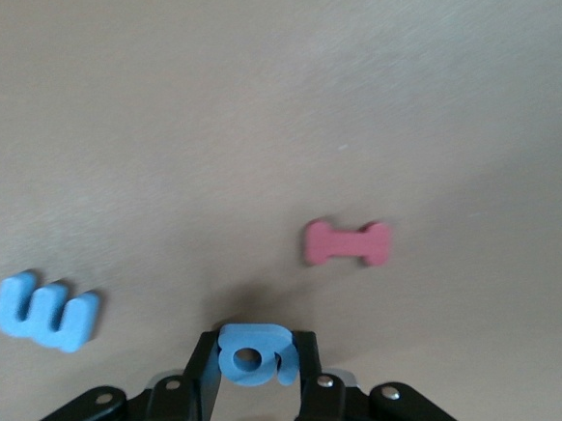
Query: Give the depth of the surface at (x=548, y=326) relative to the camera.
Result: 160mm
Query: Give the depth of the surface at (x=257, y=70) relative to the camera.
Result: 147mm
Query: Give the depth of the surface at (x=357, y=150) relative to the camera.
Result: 150mm
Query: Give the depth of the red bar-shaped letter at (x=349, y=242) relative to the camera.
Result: 146mm
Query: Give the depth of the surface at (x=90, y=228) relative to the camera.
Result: 154mm
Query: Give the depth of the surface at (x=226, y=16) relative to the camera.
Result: 145mm
